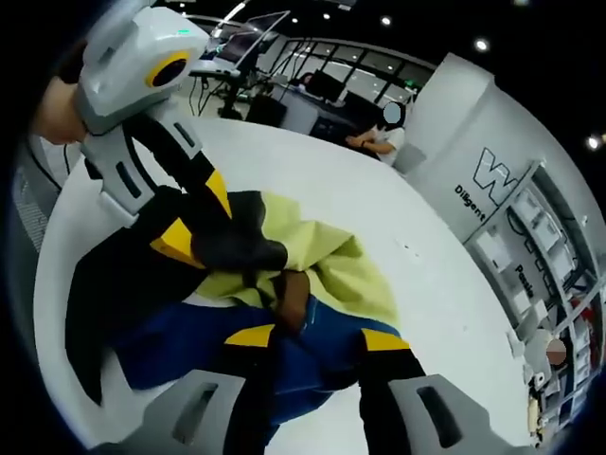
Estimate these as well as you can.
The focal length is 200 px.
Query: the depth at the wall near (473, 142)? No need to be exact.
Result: ~1.65m
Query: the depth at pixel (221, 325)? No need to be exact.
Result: ~0.12m
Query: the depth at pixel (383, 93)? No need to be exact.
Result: ~2.70m
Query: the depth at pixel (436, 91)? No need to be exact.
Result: ~1.61m
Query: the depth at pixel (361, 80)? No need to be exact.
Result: ~2.96m
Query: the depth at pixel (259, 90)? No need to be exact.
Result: ~3.42m
